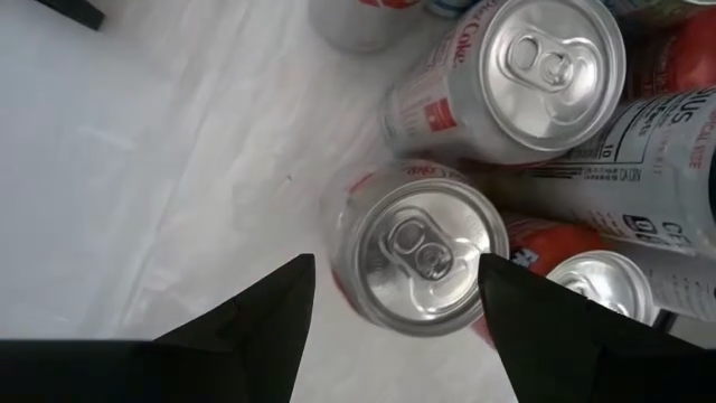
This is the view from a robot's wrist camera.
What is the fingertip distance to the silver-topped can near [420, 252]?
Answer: Approx. 0.4 in
